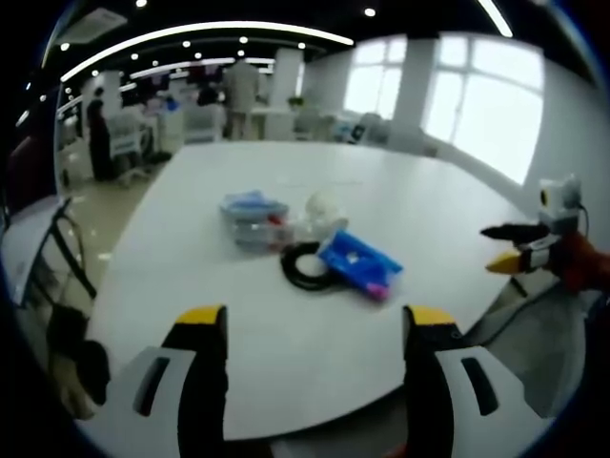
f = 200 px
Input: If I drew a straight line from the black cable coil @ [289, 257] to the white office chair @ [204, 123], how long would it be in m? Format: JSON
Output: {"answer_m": 2.382}
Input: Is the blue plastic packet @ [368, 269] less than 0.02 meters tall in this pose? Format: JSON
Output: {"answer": false}
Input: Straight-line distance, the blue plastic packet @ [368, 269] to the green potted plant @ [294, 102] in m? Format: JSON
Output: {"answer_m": 3.569}
